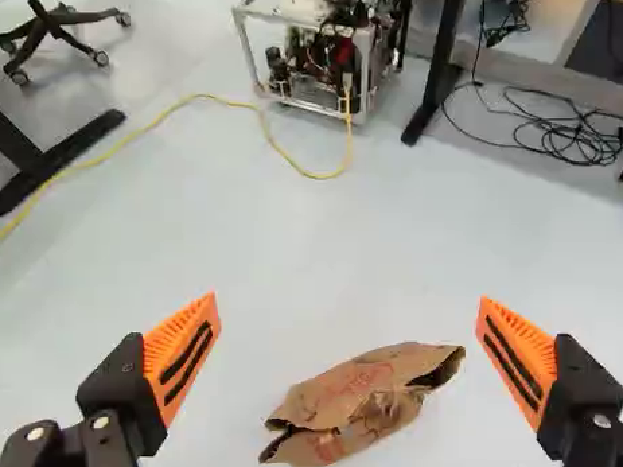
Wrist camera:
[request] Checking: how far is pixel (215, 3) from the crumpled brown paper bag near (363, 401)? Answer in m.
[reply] approximately 2.248 m
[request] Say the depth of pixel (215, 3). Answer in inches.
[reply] approximately 76.5 in
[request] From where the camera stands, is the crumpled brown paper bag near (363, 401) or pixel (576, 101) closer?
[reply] the crumpled brown paper bag near (363, 401)
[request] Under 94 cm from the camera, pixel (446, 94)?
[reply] no
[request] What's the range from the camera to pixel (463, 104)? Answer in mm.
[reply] approximately 1330 mm
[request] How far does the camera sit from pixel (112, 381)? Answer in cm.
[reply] approximately 12.3 cm
